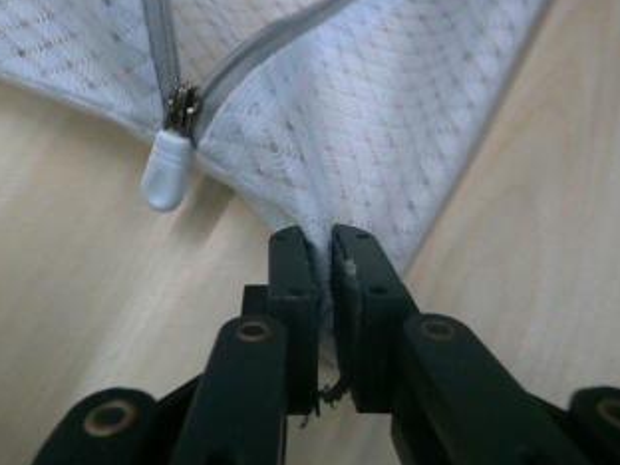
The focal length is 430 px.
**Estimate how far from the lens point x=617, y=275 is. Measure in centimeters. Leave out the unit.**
11.9

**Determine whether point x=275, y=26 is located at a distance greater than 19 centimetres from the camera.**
no

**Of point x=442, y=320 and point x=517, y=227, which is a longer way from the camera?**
point x=517, y=227

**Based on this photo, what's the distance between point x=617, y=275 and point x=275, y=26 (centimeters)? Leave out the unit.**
11.1

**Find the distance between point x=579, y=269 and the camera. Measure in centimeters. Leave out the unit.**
11.8

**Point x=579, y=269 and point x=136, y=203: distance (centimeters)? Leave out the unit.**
12.0

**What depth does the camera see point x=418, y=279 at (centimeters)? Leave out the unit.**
11.3

